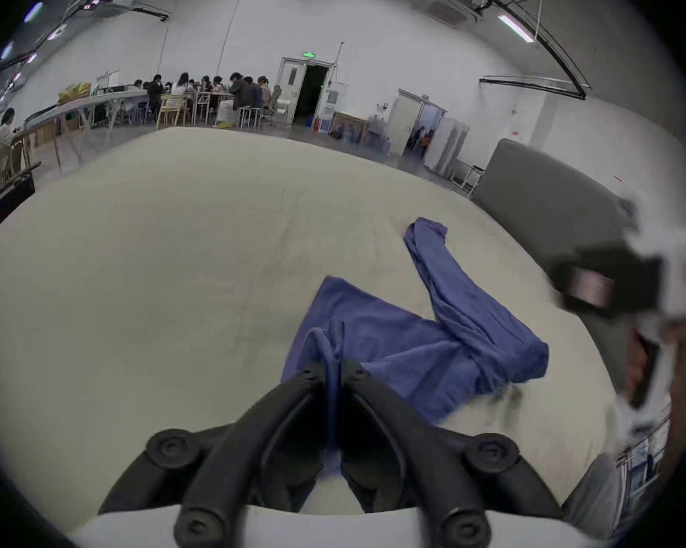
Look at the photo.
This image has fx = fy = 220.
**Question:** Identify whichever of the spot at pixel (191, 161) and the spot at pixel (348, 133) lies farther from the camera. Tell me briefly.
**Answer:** The spot at pixel (348, 133) is deeper.

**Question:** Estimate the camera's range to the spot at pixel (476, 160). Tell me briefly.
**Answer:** Approximately 6604 millimeters.

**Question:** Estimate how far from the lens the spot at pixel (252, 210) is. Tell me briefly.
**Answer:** It's roughly 382 millimeters from the lens.

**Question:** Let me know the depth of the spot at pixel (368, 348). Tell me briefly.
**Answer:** Its depth is about 239 millimeters.

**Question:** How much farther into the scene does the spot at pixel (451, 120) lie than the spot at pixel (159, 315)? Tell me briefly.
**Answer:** It's 4942 millimeters farther away.

